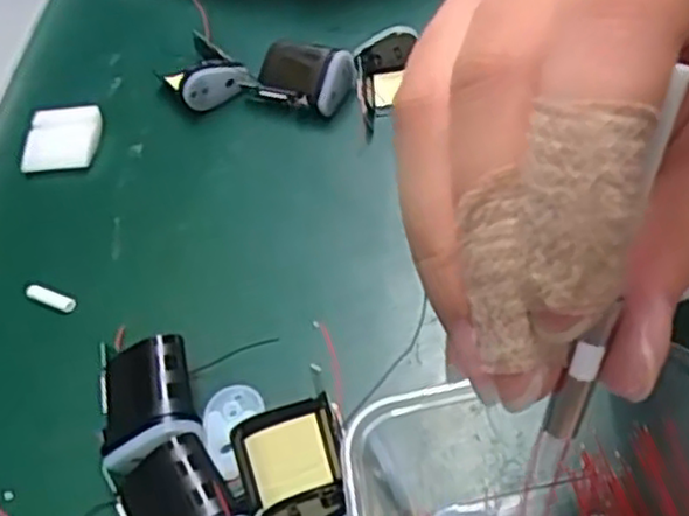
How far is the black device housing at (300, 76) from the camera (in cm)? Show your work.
Opposite edges: (263, 60), (352, 90)
Actual size ≈ 4.9 cm
Size in the image = √((352 − 263)² + (90 − 60)²) = 94 px
Focal length ≈ 820 px
Distance = focal length × actual size / size in the image = 820 × 4.9 / 94 = 42.7 cm
